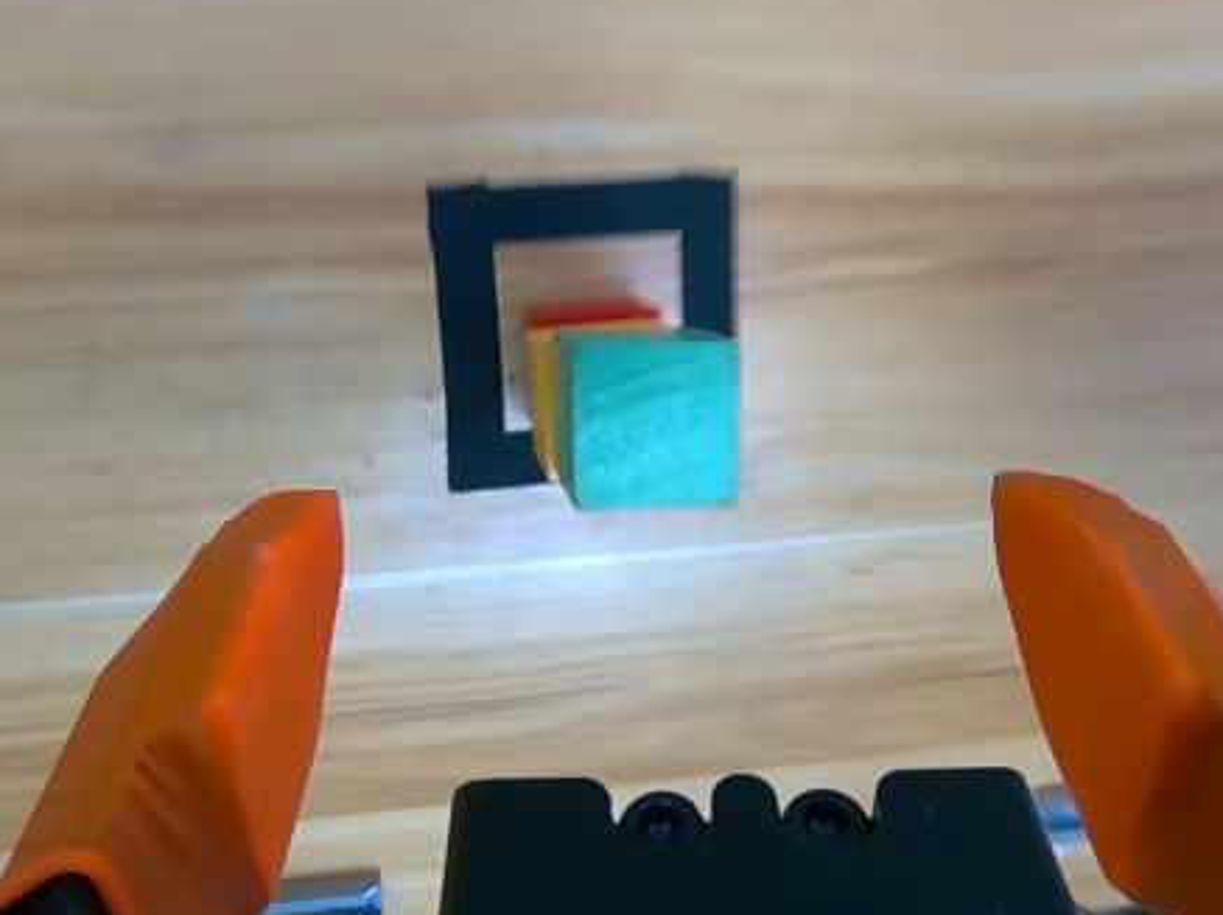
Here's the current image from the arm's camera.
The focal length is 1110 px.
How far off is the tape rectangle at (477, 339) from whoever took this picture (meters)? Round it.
About 0.37 m
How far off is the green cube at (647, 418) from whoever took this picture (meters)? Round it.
About 0.26 m
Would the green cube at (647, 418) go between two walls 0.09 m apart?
Yes
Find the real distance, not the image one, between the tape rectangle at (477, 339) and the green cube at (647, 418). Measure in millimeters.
About 125 mm
